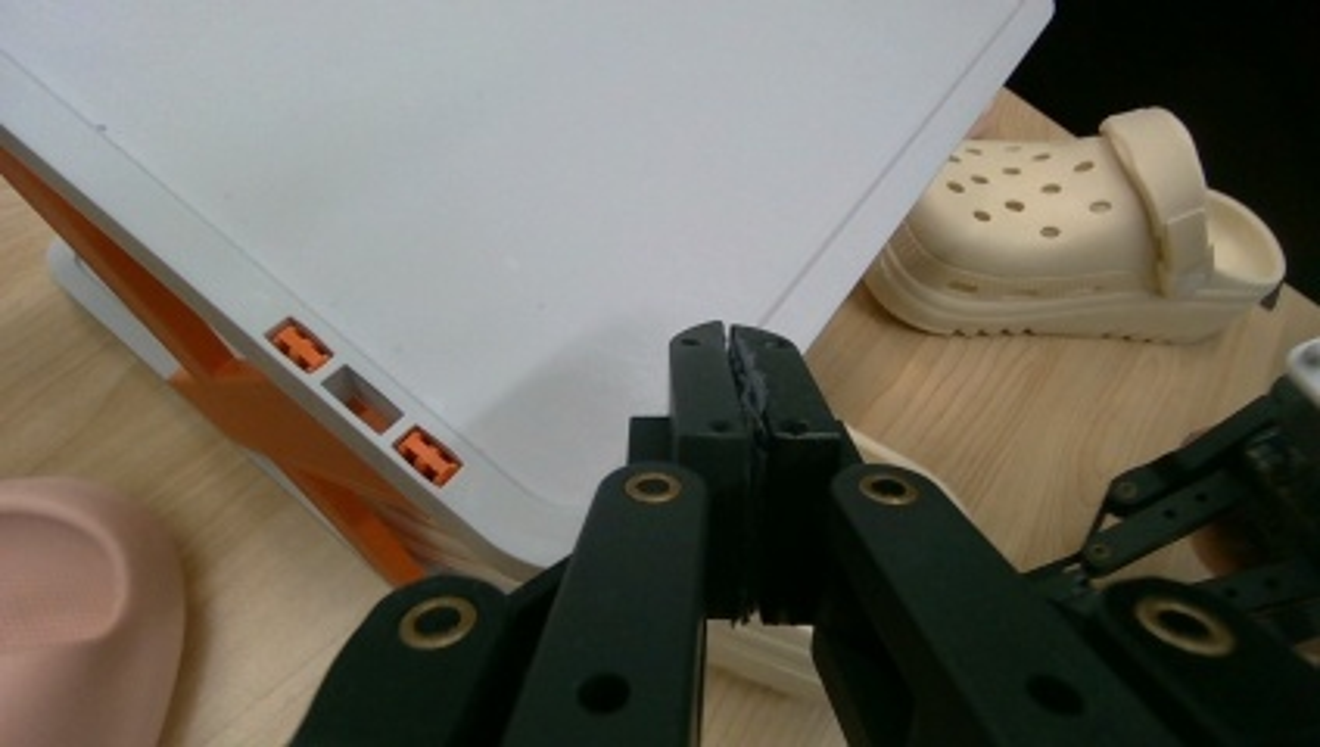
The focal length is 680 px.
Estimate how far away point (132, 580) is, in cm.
19.7
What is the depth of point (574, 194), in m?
0.162
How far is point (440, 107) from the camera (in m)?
0.160
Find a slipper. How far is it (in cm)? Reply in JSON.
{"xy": [1069, 238], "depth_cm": 32.5}
